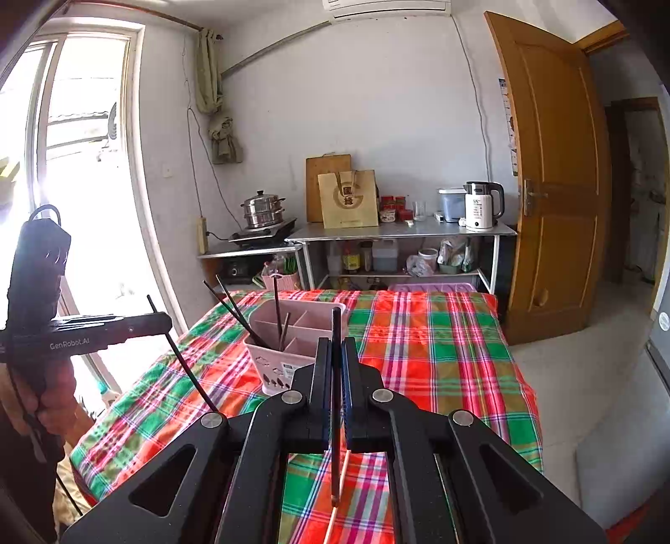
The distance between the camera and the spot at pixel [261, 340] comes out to forty centimetres.
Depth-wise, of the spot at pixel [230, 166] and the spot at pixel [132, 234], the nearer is the spot at pixel [132, 234].
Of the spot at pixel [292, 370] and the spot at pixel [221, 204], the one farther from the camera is the spot at pixel [221, 204].
